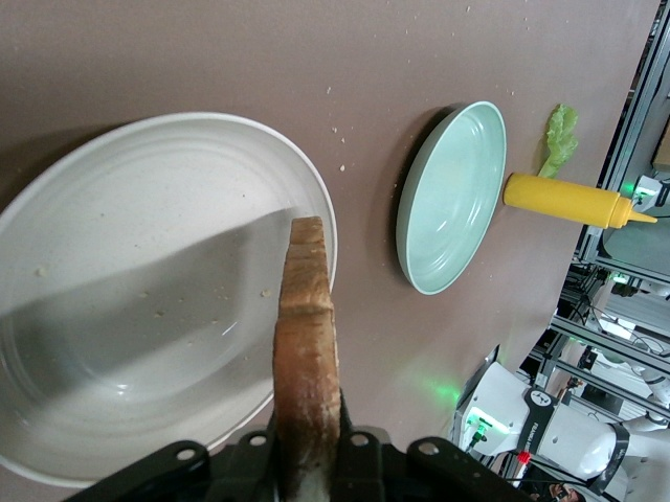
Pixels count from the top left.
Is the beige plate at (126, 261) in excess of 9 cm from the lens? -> Yes.
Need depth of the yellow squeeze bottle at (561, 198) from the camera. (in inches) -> About 21.8 in.
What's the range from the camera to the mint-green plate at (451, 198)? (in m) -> About 0.447 m.
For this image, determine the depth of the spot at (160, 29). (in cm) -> About 17.8 cm.
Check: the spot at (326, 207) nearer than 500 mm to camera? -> Yes.
